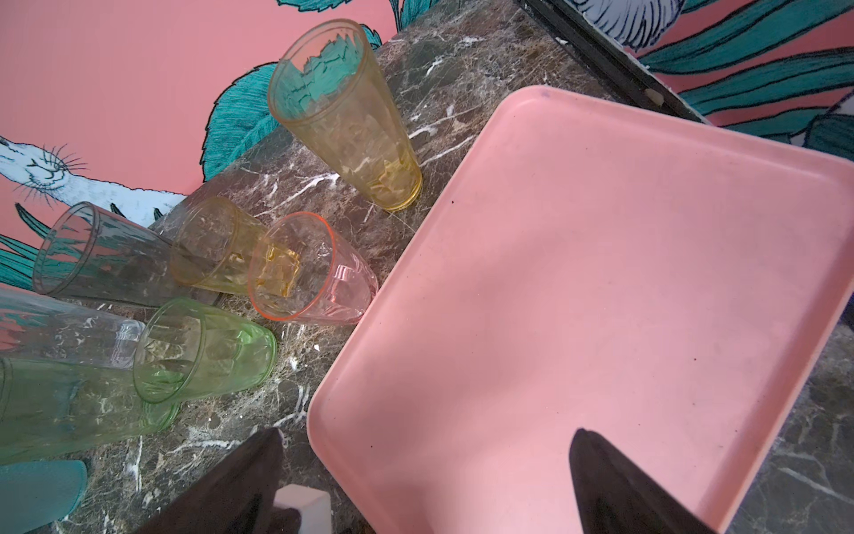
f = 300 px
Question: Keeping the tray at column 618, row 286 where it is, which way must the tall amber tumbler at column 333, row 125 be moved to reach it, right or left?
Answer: right

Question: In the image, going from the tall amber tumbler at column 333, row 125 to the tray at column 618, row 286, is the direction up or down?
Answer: down

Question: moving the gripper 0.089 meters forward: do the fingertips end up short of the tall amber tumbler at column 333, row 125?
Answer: Yes

